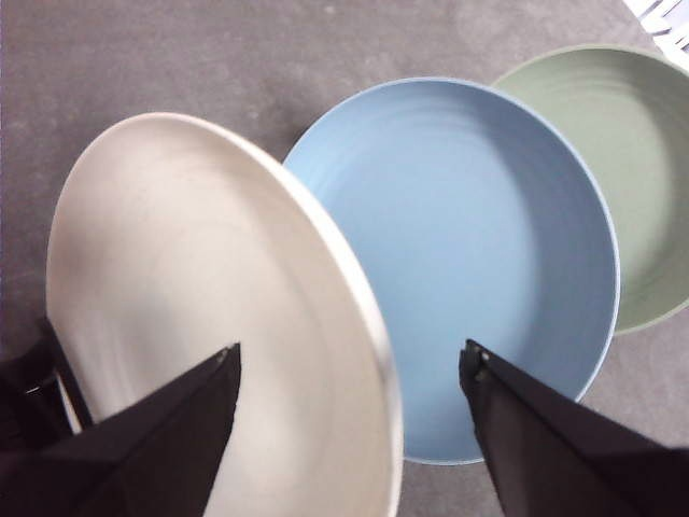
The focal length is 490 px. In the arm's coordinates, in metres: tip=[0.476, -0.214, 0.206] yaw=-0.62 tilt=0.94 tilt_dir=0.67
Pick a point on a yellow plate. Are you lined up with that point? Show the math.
Yellow plate: pixel (184, 280)
Where the gripper would land, going straight down: (294, 408)
Error right in the image: about -0.047 m
Error up in the image: about 0.055 m
Image right, in the arm's axes = (cos(yaw), sin(yaw)) = (cos(-0.62), sin(-0.62)) = (0.814, -0.581)
Image up, in the arm's axes = (-sin(yaw), cos(yaw)) = (0.581, 0.814)
Move = error right * image right + error up * image up = -0.047 * (0.814, -0.581) + 0.055 * (0.581, 0.814) = (-0.006, 0.072) m
Goal = tip + move = (0.476, -0.214) + (-0.006, 0.072) = (0.470, -0.142) m
Length of the move = sqrt((-0.006)^2 + 0.072^2) = 0.072 m
Lined up (within 0.02 m)? 0.072 >= 0.02, so no
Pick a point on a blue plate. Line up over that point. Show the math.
Blue plate: pixel (474, 238)
Where the gripper would land, going straight down: (294, 408)
Error right in the image: about 0.092 m
Error up in the image: about 0.095 m
Image right, in the arm's axes = (cos(yaw), sin(yaw)) = (cos(-0.62), sin(-0.62)) = (0.814, -0.581)
Image up, in the arm's axes = (-sin(yaw), cos(yaw)) = (0.581, 0.814)
Move = error right * image right + error up * image up = 0.092 * (0.814, -0.581) + 0.095 * (0.581, 0.814) = (0.130, 0.024) m
Goal = tip + move = (0.476, -0.214) + (0.130, 0.024) = (0.606, -0.190) m
Length of the move = sqrt(0.130^2 + 0.024^2) = 0.132 m
Already lined up (within 0.02 m)? 0.132 >= 0.02, so no
